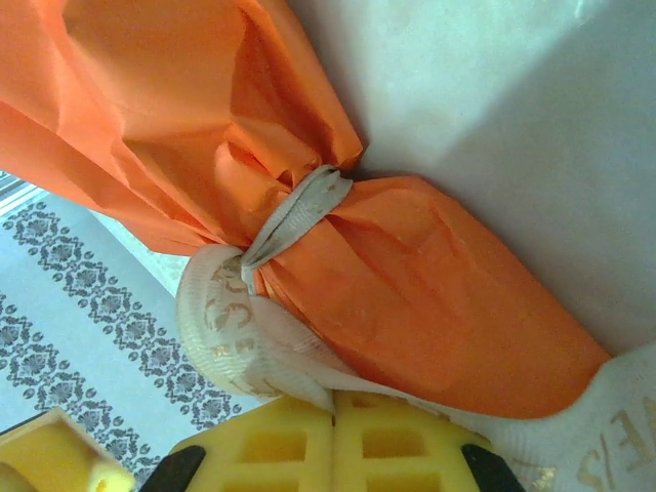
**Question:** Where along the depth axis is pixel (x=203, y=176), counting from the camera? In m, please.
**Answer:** 0.088

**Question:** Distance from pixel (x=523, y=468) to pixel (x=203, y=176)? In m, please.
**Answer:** 0.084

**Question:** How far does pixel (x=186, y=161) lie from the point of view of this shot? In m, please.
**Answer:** 0.083

